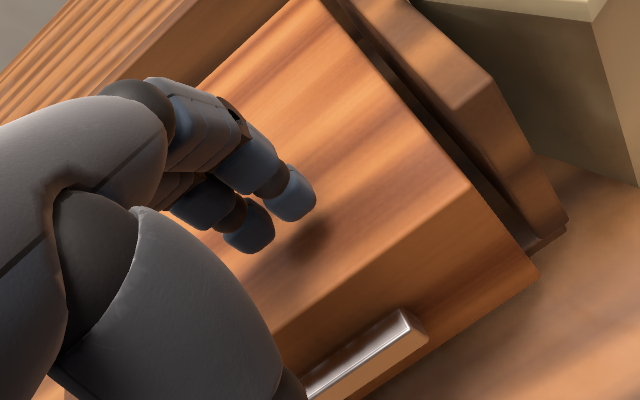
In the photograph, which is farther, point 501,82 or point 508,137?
point 501,82

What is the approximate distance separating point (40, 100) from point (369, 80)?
70.5cm

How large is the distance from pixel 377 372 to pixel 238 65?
0.175 metres

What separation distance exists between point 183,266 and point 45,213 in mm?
19

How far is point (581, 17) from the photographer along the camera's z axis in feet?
0.482

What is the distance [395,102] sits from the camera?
0.200 meters

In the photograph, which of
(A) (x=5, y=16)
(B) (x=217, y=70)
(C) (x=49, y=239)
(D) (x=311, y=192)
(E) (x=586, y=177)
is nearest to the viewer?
(C) (x=49, y=239)

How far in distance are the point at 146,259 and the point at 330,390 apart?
14.8 cm

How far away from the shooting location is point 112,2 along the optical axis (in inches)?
30.84

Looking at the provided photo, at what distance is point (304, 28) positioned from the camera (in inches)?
10.32

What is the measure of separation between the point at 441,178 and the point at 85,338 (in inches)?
5.07

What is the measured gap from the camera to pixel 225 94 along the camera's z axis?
277 mm

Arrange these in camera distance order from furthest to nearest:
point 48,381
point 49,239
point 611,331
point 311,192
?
point 48,381 → point 611,331 → point 311,192 → point 49,239

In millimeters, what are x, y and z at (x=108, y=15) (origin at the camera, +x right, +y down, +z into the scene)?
(-311, -271, 765)

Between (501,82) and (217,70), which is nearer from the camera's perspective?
(501,82)

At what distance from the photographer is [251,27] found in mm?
344

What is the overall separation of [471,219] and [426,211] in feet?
0.061

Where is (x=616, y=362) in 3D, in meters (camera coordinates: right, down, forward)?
(0.115, 0.063, 0.202)

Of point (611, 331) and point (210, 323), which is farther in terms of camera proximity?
point (611, 331)

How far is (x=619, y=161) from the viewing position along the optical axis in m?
0.215

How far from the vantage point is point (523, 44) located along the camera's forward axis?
18.3 cm

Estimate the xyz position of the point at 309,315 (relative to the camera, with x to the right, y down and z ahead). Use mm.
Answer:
(-4, 41, 183)

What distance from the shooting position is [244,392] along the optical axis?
0.253 feet
